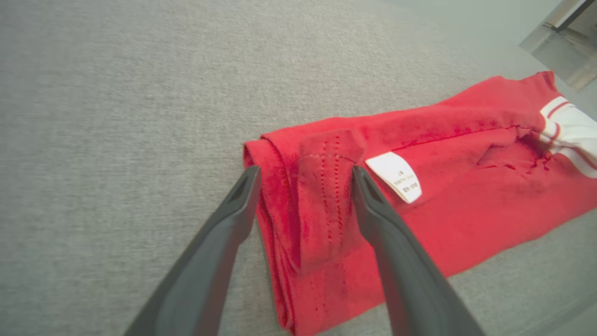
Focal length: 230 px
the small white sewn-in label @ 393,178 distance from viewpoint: 126 mm
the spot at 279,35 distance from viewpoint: 210 mm
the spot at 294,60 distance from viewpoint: 194 mm
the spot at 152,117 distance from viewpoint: 135 mm
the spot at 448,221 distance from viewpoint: 150 mm
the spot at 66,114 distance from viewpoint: 123 mm
